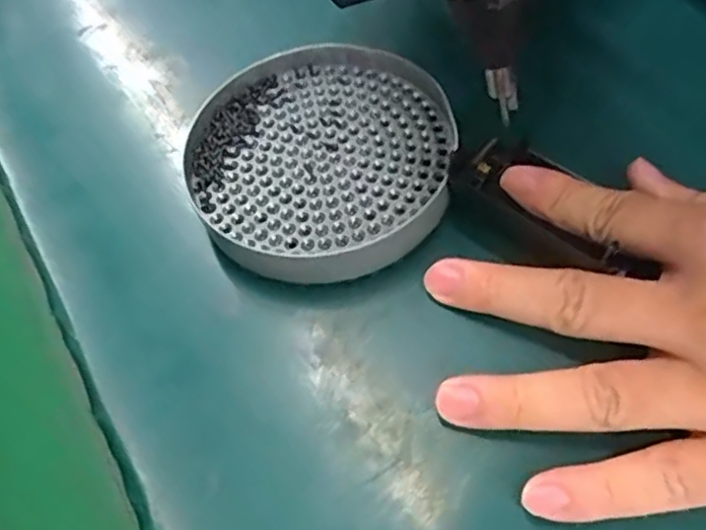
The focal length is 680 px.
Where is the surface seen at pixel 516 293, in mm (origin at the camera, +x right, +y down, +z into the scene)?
(57, 10, 242)

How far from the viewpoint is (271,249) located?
27.1 cm

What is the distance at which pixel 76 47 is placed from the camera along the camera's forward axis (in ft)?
1.223

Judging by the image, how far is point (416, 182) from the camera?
28.0 centimetres

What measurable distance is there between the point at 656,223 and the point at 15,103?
299 millimetres

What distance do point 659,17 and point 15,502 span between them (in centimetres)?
35.6

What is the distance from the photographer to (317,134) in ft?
0.986

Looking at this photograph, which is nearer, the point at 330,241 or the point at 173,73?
the point at 330,241

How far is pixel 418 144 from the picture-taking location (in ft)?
0.956

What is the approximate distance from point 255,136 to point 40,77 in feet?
0.454

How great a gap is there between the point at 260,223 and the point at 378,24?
0.455 ft

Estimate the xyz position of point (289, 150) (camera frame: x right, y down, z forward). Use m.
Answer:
(-0.028, -0.050, 0.297)

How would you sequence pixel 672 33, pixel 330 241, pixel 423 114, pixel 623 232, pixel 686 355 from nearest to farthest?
pixel 686 355 < pixel 623 232 < pixel 330 241 < pixel 423 114 < pixel 672 33

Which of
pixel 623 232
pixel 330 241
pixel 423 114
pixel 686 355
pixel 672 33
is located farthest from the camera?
pixel 672 33

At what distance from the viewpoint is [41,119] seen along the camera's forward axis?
1.096ft

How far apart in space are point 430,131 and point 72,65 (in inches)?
8.02

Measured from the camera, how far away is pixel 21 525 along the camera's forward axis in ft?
0.810

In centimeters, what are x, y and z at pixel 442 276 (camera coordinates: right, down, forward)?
(3.3, 0.4, 25.8)

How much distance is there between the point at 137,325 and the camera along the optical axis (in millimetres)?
269

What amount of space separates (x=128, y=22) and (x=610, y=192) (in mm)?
278

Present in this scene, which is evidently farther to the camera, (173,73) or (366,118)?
(173,73)

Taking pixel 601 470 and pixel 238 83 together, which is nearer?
pixel 601 470

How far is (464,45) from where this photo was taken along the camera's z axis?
1.160 feet
